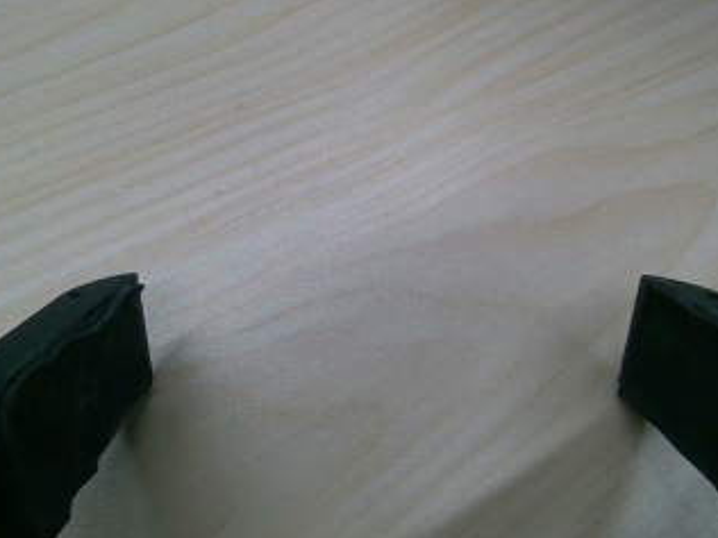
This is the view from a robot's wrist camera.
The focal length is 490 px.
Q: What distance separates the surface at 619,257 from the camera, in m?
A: 0.110 m
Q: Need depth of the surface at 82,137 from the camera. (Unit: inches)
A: 4.7 in
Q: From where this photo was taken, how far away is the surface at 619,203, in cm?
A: 11.6 cm
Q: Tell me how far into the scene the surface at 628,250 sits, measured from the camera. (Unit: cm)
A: 11.1 cm
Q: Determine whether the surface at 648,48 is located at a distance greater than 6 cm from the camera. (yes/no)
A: Yes
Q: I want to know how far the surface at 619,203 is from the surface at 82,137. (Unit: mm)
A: 131 mm
